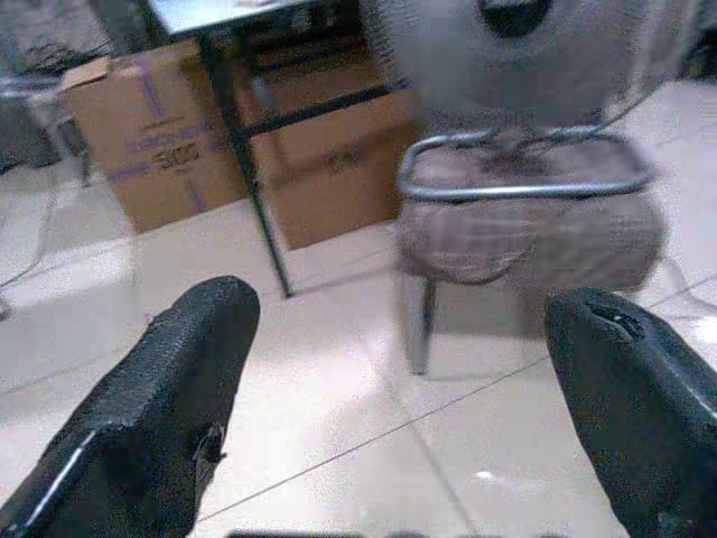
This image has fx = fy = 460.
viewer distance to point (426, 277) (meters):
0.76
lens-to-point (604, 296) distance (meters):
0.09
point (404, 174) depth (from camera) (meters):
0.82
